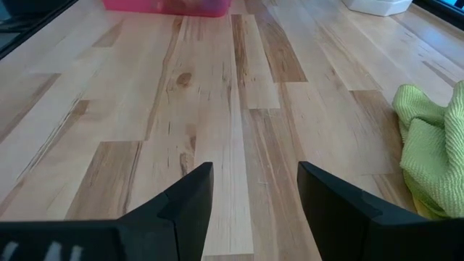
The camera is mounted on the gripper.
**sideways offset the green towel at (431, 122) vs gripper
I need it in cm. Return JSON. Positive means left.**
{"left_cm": -16.4}

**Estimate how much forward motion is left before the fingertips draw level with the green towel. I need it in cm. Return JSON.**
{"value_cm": 10.1}

